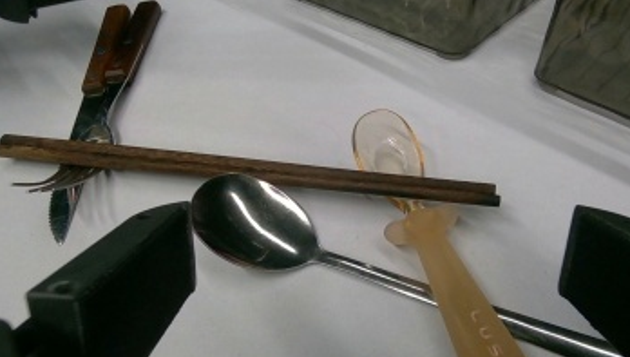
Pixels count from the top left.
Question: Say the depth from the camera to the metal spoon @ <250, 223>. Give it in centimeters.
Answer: 14.7 cm

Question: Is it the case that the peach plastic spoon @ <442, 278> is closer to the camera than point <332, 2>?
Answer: yes

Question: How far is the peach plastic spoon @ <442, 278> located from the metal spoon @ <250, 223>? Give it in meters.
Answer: 0.071 m

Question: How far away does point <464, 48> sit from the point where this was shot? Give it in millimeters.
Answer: 205 mm

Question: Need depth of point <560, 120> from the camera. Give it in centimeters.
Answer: 16.8 cm

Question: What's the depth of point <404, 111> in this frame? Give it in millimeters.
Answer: 190 mm

